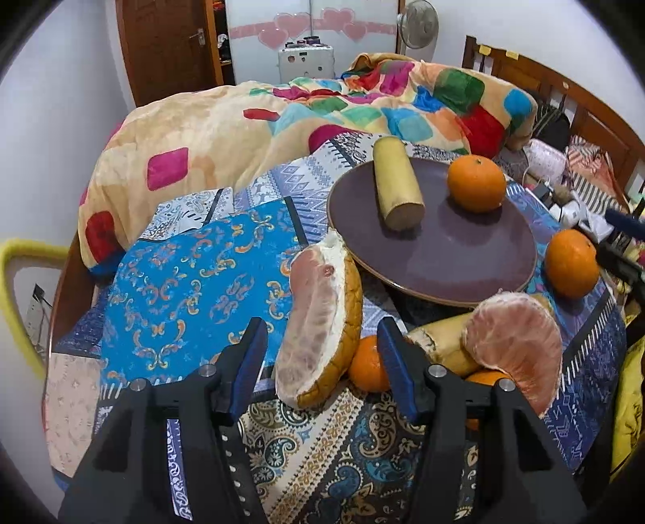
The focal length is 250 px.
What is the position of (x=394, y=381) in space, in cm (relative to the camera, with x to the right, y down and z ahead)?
(2.8, 4.7, 8.6)

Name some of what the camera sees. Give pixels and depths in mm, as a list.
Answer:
- dark purple plate (451, 258): 178 mm
- pomelo wedge (322, 322): 123 mm
- patterned cloth (193, 282): 178 mm

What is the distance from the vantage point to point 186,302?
6.60 inches

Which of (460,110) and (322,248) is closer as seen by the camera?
(322,248)

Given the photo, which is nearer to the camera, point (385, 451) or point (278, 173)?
point (385, 451)

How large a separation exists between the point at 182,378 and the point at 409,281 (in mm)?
165

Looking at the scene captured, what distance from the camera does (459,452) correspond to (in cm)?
4.1

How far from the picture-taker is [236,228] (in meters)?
0.21

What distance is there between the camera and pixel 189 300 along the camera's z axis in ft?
0.55

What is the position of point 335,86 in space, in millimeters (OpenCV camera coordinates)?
(45, -657, 776)

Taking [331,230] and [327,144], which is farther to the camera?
[327,144]

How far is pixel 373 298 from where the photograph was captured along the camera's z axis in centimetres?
16.6

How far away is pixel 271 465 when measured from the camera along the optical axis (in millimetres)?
99

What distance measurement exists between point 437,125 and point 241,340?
586 mm

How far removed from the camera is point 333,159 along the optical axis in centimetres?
34.3

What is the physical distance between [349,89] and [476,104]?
0.50m

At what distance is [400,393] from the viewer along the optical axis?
77mm

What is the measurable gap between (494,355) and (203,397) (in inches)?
4.89
